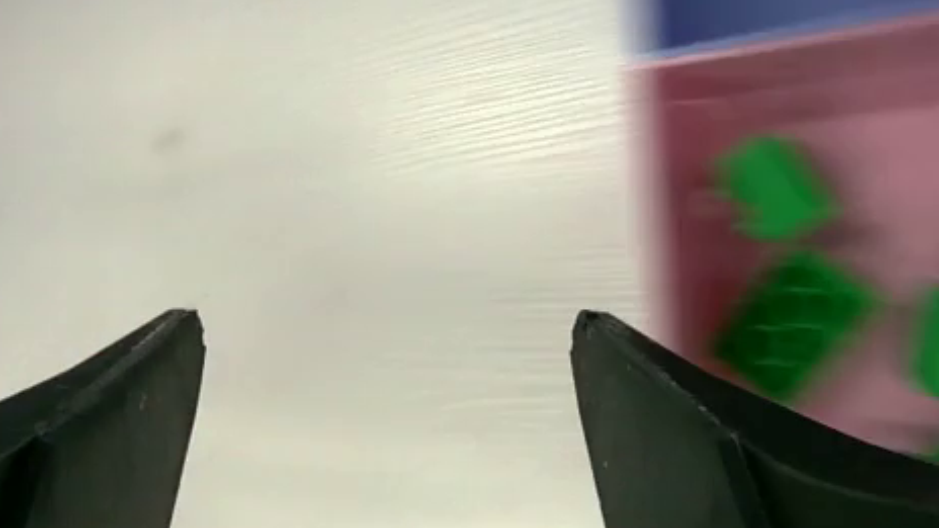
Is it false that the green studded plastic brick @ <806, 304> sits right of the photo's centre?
No
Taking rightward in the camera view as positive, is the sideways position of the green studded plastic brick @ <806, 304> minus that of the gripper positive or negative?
Positive
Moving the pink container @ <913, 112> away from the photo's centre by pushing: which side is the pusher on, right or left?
Left
